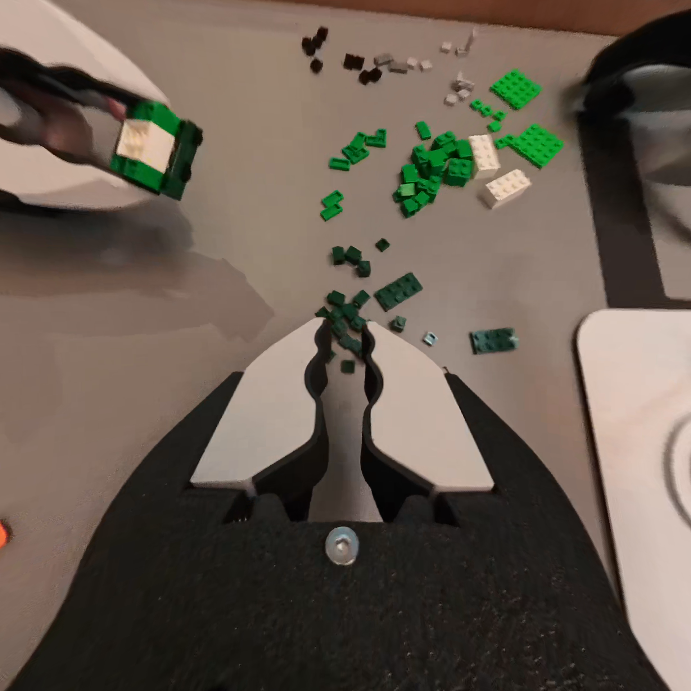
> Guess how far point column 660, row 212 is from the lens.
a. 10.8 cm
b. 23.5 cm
b
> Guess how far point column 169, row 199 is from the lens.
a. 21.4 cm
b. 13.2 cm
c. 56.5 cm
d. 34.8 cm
a
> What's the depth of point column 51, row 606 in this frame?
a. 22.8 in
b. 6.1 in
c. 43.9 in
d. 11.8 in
b
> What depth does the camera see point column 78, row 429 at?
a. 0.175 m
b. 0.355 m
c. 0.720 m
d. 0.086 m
a
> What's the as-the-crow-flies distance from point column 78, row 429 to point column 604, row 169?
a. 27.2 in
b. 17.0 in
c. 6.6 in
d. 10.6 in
b
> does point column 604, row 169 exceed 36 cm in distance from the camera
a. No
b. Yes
a
